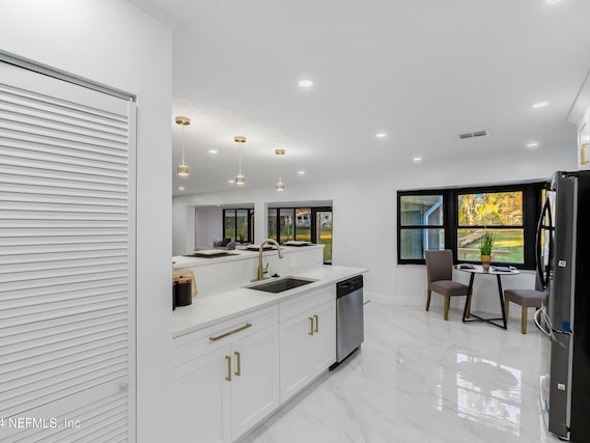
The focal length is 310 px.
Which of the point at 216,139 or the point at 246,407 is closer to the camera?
the point at 246,407

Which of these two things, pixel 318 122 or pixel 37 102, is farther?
pixel 318 122

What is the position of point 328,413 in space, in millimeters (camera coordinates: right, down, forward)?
(250, 1446, 2318)

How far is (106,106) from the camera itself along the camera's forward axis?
126 cm

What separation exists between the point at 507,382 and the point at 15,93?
152 inches

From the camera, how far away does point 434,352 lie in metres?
3.43

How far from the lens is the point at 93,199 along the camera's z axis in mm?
1218

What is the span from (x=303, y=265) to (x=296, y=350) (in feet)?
4.44

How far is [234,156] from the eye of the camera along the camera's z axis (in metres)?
4.51

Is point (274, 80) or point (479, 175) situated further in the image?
point (479, 175)

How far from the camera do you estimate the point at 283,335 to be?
2.32 m

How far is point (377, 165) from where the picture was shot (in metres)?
5.11

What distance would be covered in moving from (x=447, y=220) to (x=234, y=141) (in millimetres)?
3856

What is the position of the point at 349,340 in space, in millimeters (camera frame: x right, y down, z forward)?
(565, 1226, 3158)

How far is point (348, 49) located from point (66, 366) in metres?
2.00

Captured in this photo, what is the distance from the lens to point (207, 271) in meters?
2.50

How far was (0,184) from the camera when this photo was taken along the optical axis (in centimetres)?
101

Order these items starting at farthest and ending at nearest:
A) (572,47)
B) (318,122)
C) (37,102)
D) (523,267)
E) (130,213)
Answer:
1. (523,267)
2. (318,122)
3. (572,47)
4. (130,213)
5. (37,102)

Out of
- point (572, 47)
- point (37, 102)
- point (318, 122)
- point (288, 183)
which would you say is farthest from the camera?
point (288, 183)

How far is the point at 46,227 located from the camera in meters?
1.11

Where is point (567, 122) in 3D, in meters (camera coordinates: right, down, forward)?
(2.66, -0.96, 2.97)

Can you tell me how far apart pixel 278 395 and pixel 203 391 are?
0.73 meters

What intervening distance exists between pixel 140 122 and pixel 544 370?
305cm
